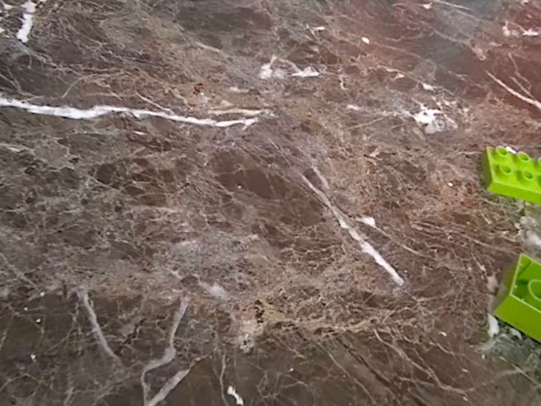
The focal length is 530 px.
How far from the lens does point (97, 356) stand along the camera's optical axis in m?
0.233

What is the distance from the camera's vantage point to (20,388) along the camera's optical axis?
0.219 meters

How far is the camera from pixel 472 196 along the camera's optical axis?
13.34 inches

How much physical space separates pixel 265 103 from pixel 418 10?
20.2 centimetres

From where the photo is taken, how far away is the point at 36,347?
9.09 inches

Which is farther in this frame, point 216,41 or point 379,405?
point 216,41

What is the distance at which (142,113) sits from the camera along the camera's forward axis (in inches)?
12.91

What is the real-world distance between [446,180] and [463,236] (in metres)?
0.044

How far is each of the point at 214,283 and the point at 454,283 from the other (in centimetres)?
13.4

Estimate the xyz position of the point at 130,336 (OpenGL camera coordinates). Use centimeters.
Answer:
(-6.0, -5.5, -24.1)

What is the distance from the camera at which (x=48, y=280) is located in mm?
250

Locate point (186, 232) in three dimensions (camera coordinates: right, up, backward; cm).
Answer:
(-4.1, -1.5, -28.0)

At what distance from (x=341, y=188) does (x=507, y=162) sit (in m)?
0.124

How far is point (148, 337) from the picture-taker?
0.241m

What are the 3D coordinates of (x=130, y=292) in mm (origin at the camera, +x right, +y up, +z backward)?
(-63, -39, -254)

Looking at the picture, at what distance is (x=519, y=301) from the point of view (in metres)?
0.262

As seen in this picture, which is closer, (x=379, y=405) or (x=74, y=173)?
(x=379, y=405)

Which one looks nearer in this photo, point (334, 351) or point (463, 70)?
point (334, 351)

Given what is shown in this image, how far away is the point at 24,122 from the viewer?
1.006 ft

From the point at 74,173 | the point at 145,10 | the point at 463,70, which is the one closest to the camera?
the point at 74,173

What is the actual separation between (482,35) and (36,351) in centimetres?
42.1

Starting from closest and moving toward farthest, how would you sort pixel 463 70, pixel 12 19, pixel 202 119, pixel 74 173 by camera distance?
pixel 74 173 < pixel 202 119 < pixel 12 19 < pixel 463 70

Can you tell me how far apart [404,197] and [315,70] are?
0.115 meters
